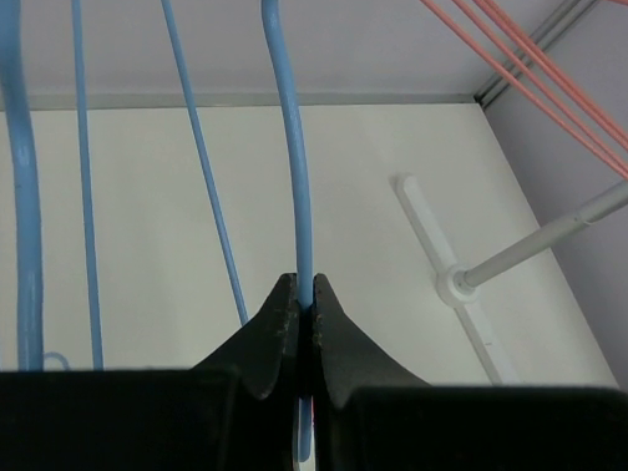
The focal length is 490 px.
What's the range from the camera to pixel (114,361), in m? Format: JSON -> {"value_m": 0.525}
Which lies at a shorter distance from the camera: pixel (69,59) or pixel (263,99)? Format: JSON -> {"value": "pixel (69,59)"}
How far back from the lens is pixel (413,160), in m? Format: JSON -> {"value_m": 0.816}
Give me the range from the camera to pixel (521,338). [m] Format: JSON -> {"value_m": 0.738}
